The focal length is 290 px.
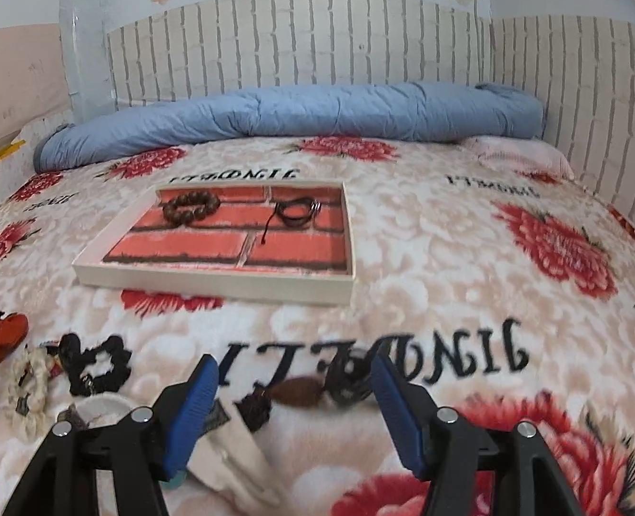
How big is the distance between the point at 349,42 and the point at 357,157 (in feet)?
2.598

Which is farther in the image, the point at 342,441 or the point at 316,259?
the point at 316,259

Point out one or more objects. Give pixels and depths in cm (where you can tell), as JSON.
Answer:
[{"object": "brown bead bracelet", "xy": [190, 207]}, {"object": "white pouch", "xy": [244, 461], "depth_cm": 14.2}, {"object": "black cord bracelet", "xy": [294, 214]}, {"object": "brown oval bead", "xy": [298, 392], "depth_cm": 19.3}, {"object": "white brick-pattern wall", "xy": [292, 43], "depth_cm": 101.0}]

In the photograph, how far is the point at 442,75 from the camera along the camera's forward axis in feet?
3.542

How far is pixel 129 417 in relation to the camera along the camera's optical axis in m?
0.062

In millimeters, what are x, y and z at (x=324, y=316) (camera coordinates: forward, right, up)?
(263, 6, -53)

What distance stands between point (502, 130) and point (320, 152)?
61.9 centimetres

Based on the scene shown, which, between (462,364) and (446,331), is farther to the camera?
(446,331)

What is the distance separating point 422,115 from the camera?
792 millimetres

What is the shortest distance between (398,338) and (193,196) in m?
0.385

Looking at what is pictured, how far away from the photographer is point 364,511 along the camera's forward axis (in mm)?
119

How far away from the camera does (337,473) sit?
0.468ft

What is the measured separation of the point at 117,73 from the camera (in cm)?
97.0

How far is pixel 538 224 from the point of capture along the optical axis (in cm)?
43.9

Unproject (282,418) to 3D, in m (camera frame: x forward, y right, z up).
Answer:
(0.178, -0.023, -0.109)

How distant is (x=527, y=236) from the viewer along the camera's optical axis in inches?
15.52

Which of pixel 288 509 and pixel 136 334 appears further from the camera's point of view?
pixel 136 334

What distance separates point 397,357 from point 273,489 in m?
0.137
